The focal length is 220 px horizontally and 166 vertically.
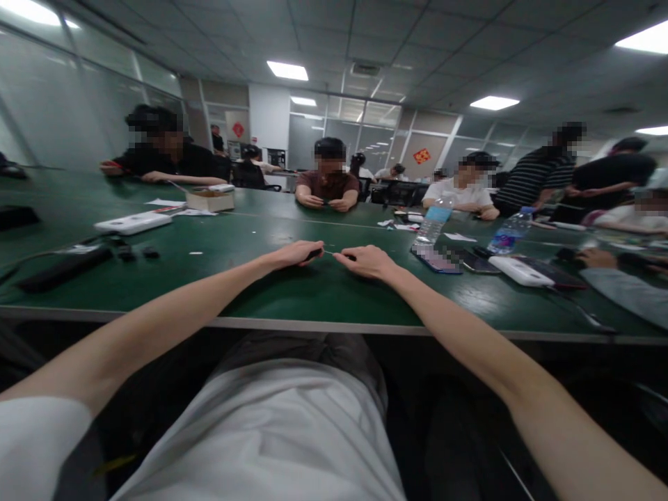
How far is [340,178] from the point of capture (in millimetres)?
1379

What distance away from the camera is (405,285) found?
35.5 centimetres

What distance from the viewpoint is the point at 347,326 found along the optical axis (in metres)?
0.298

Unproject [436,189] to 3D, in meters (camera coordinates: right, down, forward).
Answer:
(0.732, -0.581, 1.532)

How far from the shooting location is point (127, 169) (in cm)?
111.0

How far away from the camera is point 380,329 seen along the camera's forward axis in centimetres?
30.4

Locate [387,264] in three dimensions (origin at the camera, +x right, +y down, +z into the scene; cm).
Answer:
(10.0, 3.5, 40.2)

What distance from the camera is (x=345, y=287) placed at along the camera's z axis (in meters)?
0.399

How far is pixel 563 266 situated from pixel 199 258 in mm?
980

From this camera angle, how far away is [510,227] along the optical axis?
67.9cm

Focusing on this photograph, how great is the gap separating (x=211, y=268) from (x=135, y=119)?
4.389 ft

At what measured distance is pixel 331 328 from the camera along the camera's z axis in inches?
11.70

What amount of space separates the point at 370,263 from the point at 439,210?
0.376 meters

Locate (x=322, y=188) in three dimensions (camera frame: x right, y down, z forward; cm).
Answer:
(-7.7, -53.9, 140.8)

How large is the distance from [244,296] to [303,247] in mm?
148

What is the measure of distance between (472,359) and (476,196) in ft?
5.791

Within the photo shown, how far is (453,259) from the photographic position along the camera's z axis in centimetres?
56.7
